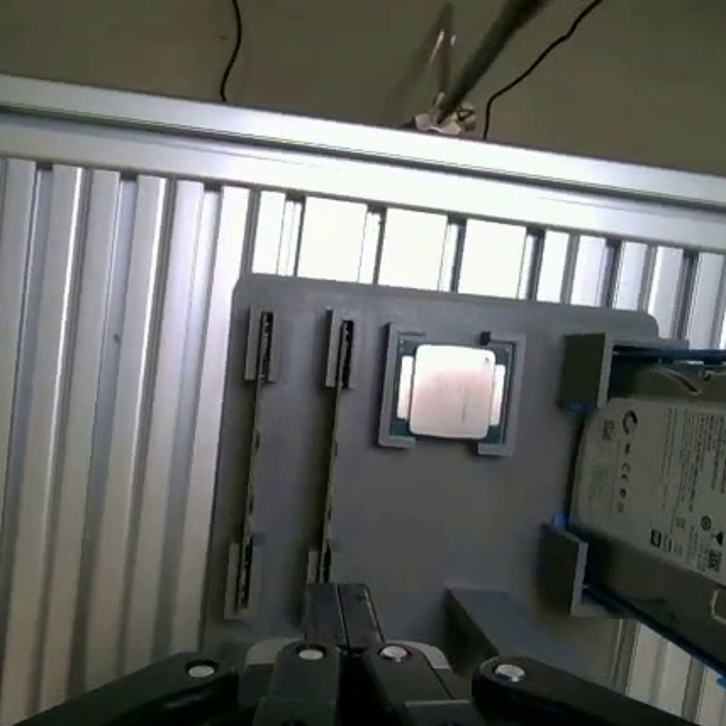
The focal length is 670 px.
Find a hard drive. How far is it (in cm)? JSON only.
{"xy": [698, 485], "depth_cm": 23.8}
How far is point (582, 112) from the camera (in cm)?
115.8
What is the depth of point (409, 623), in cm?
33.0
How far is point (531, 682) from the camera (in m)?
0.099
